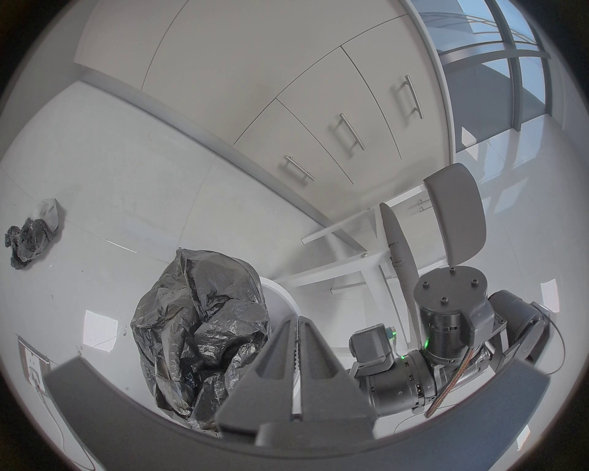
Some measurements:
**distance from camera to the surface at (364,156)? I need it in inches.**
20.1 inches

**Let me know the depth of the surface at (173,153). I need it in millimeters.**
404 millimeters

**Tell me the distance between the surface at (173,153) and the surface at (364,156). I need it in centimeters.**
65.7 centimeters

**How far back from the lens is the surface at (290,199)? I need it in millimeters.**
795 millimeters

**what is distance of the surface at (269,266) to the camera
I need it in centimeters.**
57.9 centimeters

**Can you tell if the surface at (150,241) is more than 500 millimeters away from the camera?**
No

